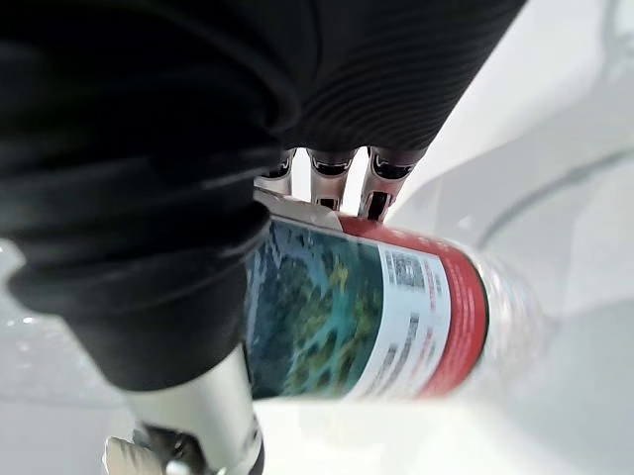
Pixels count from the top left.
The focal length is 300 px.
**Question:** Find the depth of pixel (510, 379). Roughly is fine. Write numbers in words.
**Answer:** One hundred fifty-three millimetres

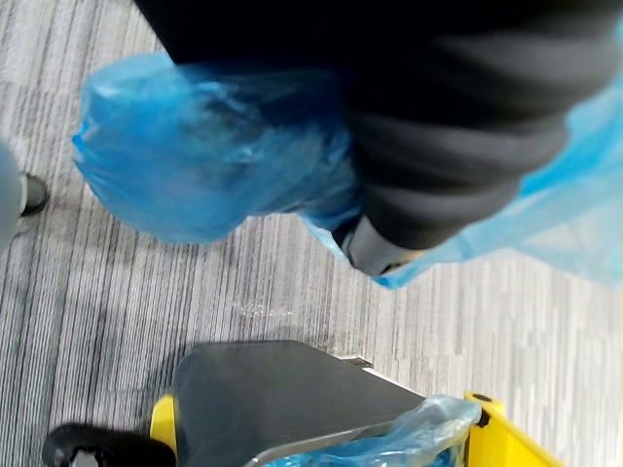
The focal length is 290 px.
**Question:** Find the depth of the bag at pixel (203, 145). Roughly is fine. Write numbers in words.
**Answer:** Eighty millimetres

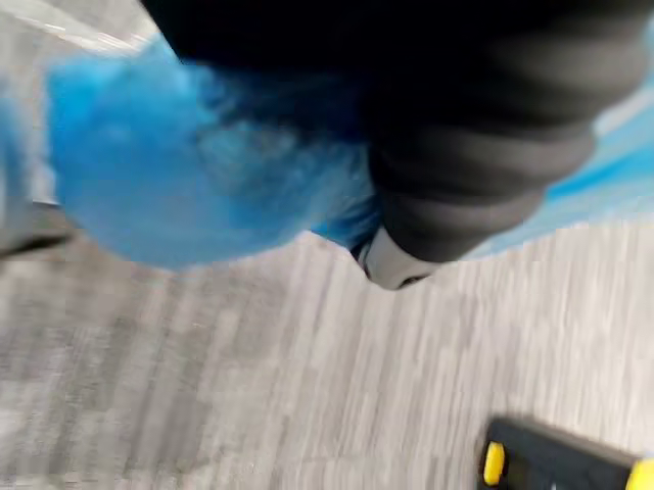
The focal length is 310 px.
**Question:** Find the depth of pixel (262, 242). Roughly is fine. Write numbers in words.
**Answer:** Ninety-one millimetres

